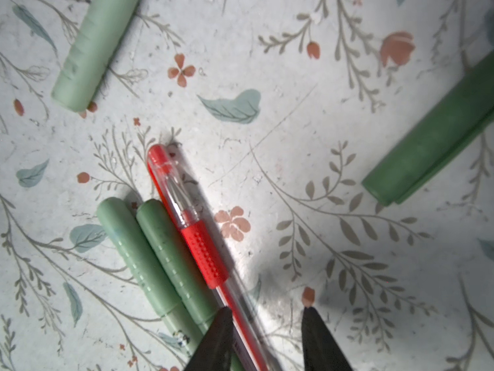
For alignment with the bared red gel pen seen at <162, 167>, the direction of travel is left.
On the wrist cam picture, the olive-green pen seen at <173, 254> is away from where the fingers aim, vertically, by 2.0 centimetres up.
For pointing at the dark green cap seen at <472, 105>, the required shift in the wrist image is up.
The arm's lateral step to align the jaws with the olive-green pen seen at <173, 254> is 4.4 centimetres left.
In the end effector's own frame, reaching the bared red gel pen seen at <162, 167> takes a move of 4.8 centimetres left, 5.4 centimetres up and 3.0 centimetres forward.
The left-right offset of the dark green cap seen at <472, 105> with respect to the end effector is 6.5 centimetres right.
